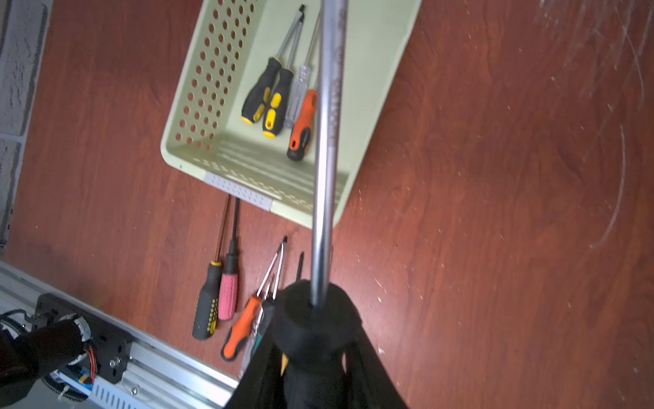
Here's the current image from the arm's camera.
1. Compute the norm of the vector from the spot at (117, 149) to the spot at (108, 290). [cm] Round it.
Around 21 cm, point to point.
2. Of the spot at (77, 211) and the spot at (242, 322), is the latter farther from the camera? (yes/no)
No.
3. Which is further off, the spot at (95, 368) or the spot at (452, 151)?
The spot at (95, 368) is the farther one.
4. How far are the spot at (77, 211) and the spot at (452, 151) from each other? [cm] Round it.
About 57 cm, straight-line.
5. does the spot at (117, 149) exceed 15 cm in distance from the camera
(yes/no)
Yes.
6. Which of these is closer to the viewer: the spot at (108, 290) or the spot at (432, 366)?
I'd say the spot at (432, 366).
